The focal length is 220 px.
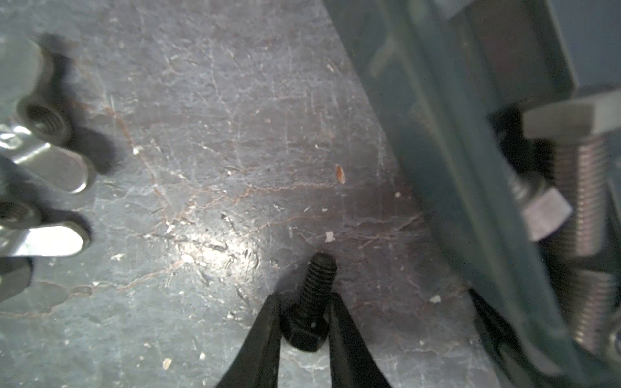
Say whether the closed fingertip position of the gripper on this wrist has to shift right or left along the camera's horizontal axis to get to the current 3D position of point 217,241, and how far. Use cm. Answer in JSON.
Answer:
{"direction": "left", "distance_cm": 3.8}

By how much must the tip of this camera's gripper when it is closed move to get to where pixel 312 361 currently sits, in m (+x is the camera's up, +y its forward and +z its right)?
(-0.027, 0.008, 0.004)

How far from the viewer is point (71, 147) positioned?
92mm

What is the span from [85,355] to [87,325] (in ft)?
0.054

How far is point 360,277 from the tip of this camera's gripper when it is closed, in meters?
0.028

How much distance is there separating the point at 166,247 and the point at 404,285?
106 millimetres

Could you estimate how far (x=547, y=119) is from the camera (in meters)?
0.064

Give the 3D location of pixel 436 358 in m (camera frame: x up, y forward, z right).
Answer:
(-0.073, 0.099, 0.060)

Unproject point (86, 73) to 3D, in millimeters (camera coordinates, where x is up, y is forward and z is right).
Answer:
(42, 87, -88)

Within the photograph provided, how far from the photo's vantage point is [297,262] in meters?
0.095

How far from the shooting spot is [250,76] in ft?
0.275

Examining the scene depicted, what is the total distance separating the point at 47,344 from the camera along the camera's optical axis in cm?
10.9

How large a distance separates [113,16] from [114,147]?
0.155ft

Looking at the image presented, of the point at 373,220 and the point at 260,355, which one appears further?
the point at 373,220

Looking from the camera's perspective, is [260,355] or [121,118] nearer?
[260,355]

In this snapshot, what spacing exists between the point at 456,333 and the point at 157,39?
16.9 cm

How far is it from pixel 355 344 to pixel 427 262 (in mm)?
47

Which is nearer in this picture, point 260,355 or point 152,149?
point 260,355

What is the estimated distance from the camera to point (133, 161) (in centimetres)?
9.2

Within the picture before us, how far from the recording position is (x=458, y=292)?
93 millimetres

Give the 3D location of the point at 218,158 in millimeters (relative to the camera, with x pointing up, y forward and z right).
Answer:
(11, 90, -36)

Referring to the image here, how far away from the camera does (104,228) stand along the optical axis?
0.320 ft

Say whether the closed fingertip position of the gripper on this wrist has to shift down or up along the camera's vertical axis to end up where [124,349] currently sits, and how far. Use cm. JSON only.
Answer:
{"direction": "down", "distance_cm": 2.5}

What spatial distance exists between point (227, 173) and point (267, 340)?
0.193 ft

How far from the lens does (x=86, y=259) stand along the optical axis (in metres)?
0.101
